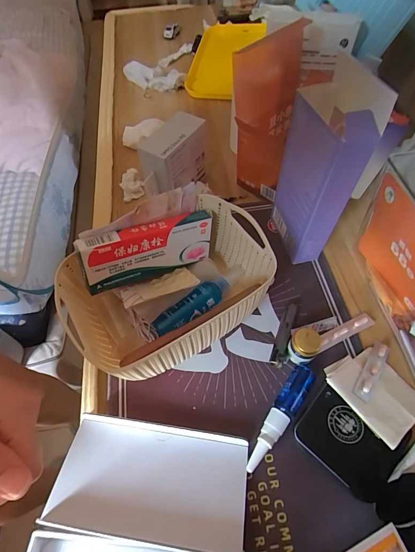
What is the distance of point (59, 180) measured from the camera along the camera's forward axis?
2.799 ft

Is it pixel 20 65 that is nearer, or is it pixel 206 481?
pixel 206 481

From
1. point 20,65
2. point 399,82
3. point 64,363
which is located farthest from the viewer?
point 20,65

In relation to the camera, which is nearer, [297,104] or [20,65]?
[297,104]

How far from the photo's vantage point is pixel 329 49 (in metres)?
0.449

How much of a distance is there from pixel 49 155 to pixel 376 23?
0.781 m

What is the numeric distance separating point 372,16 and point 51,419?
99.2 centimetres

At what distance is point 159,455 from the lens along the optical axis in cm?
30.4

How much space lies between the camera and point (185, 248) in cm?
37.6

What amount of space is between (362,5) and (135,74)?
17.56 inches

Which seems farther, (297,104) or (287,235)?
(287,235)

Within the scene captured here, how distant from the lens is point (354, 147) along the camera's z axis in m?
0.266

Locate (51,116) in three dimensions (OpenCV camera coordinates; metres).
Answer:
(-0.450, -0.463, 0.889)

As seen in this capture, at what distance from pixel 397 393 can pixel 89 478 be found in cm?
31.9

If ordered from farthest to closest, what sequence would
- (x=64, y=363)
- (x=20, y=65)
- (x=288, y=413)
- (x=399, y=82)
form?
(x=20, y=65)
(x=64, y=363)
(x=399, y=82)
(x=288, y=413)

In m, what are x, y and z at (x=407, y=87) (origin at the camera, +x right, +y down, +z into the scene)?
(0.360, -0.339, 0.552)

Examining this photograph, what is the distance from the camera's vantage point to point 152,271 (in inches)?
14.66

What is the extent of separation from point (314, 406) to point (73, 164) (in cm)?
97.2

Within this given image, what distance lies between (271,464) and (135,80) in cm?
76.5

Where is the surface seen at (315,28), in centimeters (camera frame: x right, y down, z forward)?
(14.7, -33.6, 41.6)

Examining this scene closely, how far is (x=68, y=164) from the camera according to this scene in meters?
0.934

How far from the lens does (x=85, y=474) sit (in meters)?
0.290

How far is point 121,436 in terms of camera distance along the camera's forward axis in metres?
0.316
